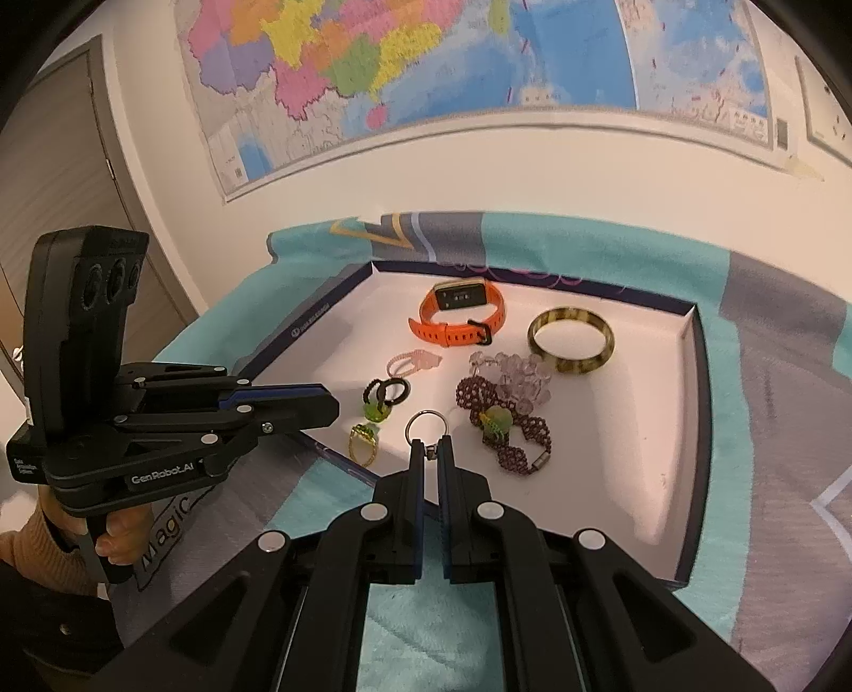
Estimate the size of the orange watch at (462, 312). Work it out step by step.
Physical size ≈ 6.7 cm
Edge pixels: (419, 315), (505, 310)
Size in pixels = √((505 - 419)² + (315 - 310)²) = 86 px
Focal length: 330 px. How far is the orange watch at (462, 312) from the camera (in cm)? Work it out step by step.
Distance from the camera = focal length × physical size / size in pixels = 330 × 6.7 / 86 = 25.7 cm
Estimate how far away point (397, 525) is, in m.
0.08
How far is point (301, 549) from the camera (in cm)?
7.0
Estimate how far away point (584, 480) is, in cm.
14.4
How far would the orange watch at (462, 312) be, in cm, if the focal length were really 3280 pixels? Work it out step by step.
Distance from the camera = focal length × physical size / size in pixels = 3280 × 6.7 / 86 = 255.5 cm
